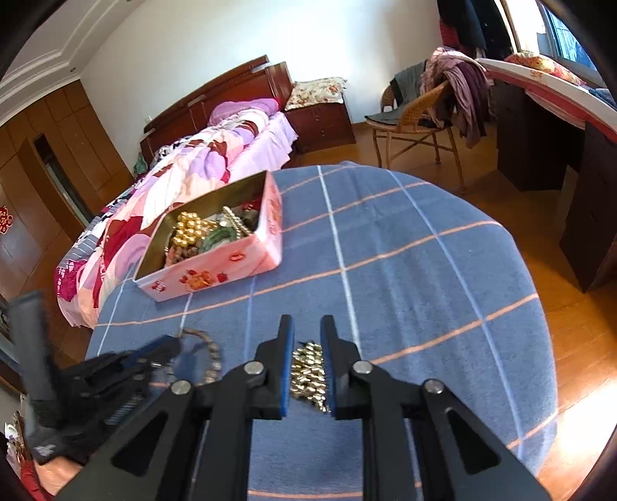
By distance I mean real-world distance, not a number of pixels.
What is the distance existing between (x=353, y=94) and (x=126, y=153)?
317.9 cm

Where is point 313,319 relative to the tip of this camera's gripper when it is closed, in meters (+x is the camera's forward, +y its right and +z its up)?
(0.056, 0.008, -0.009)

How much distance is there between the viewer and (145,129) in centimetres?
215.4

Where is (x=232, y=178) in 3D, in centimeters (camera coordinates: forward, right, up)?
(100.5, -31.5, 38.9)

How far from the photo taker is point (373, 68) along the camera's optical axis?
5.238 ft

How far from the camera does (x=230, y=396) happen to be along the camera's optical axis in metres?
0.060

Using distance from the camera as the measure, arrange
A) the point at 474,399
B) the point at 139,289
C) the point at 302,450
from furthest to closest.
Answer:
the point at 139,289
the point at 302,450
the point at 474,399

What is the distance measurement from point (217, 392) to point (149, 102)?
11.000ft

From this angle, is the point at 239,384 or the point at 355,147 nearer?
the point at 239,384

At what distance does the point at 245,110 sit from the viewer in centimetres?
159.4

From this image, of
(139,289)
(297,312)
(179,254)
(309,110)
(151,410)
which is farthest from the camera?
(309,110)

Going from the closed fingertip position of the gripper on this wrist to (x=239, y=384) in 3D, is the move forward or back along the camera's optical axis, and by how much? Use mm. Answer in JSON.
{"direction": "back", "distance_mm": 64}

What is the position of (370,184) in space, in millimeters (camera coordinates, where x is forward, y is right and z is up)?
(273, 85, 97)

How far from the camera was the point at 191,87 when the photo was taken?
1870 millimetres

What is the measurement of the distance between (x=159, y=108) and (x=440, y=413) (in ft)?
10.826

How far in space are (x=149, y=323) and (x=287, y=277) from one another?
0.201 meters

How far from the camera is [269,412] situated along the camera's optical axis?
2.41 inches

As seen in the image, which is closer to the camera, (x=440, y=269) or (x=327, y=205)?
(x=440, y=269)

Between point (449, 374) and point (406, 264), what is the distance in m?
0.097

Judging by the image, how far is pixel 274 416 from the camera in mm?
61

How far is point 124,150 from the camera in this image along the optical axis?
8.105ft

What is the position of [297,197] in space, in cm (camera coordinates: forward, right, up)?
(31.8, -0.5, 9.1)

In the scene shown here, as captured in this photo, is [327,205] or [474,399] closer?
[474,399]

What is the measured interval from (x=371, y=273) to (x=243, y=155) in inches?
46.71

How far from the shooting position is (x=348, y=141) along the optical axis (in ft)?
6.200

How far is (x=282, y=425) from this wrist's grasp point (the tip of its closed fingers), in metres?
0.075

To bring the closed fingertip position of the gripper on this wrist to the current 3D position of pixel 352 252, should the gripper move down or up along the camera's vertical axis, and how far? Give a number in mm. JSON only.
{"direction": "up", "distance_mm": 46}
